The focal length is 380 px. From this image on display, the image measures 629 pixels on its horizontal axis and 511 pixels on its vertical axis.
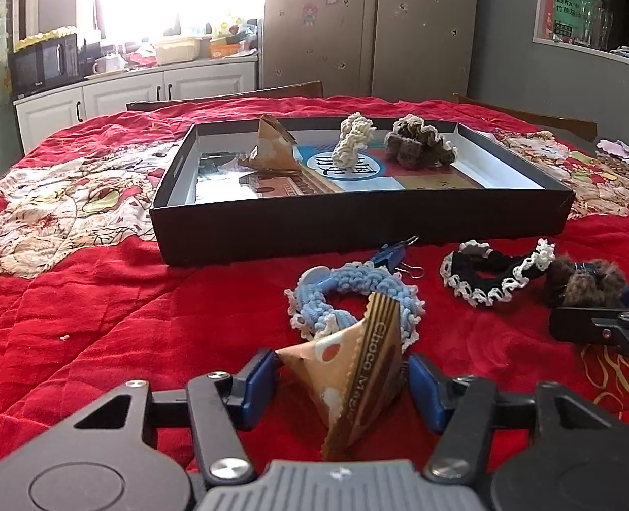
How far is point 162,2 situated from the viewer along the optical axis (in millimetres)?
1730

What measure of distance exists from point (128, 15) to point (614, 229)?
8.127ft

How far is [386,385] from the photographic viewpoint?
12.7cm

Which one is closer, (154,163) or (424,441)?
(424,441)

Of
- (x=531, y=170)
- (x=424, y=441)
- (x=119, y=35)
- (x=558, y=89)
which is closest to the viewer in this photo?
(x=424, y=441)

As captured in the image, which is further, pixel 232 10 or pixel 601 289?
pixel 232 10

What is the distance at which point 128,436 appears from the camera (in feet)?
0.217

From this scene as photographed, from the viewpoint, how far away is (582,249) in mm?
257

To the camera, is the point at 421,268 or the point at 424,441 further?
the point at 421,268

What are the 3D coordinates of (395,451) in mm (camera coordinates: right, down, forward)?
(29, 73, 124)

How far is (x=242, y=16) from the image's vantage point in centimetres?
176.8

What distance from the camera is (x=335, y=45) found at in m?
1.345

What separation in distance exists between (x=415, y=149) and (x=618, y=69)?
1.038 metres

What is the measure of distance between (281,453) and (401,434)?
4.6cm

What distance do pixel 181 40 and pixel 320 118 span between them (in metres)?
1.721

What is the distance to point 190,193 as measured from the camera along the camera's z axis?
1.020 ft

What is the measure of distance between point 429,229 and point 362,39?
139.4 cm

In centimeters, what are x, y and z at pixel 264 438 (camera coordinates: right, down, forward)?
(-2.0, 7.0, 13.3)

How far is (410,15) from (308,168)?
4.508 feet

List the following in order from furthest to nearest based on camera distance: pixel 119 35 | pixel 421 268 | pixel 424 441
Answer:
pixel 119 35 → pixel 421 268 → pixel 424 441

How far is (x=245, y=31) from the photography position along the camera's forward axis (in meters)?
1.701

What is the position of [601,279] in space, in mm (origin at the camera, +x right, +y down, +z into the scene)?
(154, 12, 161)

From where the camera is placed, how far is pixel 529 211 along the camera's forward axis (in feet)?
0.838
